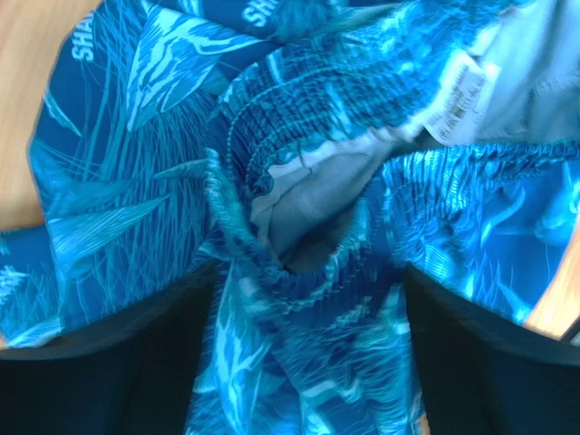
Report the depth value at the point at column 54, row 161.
Around 17.9 cm.
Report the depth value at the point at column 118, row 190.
Around 17.5 cm.
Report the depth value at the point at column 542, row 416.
Around 5.8 cm.
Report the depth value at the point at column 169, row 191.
Around 17.0 cm.
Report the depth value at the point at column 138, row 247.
Around 17.2 cm.
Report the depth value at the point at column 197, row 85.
Around 16.5 cm.
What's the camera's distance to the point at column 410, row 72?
Around 15.3 cm.
